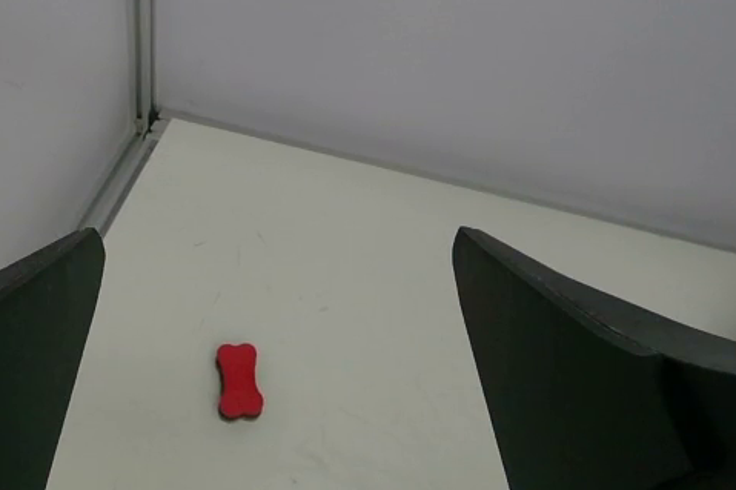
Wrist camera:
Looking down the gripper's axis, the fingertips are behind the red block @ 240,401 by four inches.
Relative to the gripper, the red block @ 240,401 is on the left.
